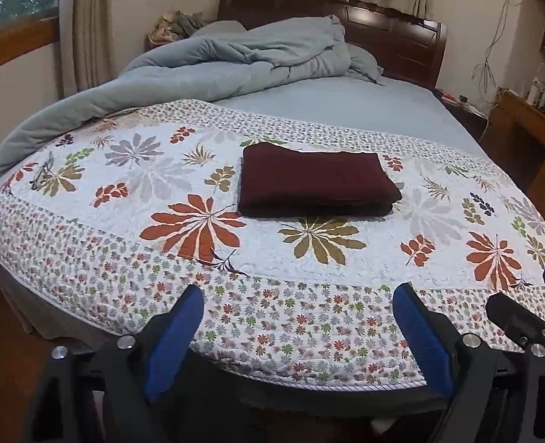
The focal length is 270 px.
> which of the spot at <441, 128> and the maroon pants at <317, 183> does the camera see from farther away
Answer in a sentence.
Of the pair the spot at <441, 128> and the maroon pants at <317, 183>, the one farther out is the spot at <441, 128>.
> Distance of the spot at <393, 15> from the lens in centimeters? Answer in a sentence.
The spot at <393, 15> appears at a camera distance of 134.7 cm.
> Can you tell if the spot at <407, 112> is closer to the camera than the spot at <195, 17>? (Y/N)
Y
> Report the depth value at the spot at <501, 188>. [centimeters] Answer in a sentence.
Along the camera's viewing axis, the spot at <501, 188> is 59.6 cm out.
